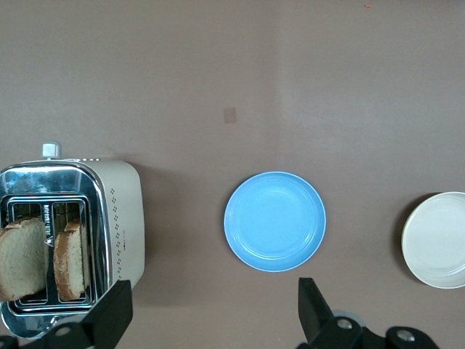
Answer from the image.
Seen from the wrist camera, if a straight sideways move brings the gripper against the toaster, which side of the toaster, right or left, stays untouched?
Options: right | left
left
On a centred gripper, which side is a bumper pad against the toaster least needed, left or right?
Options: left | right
right
